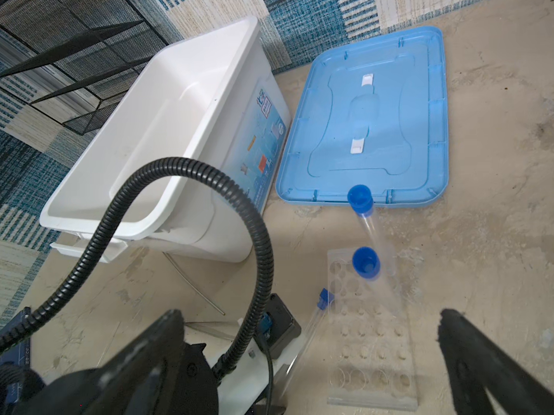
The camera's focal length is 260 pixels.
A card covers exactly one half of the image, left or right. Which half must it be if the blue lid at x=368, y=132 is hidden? right
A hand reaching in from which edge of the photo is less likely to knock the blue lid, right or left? left
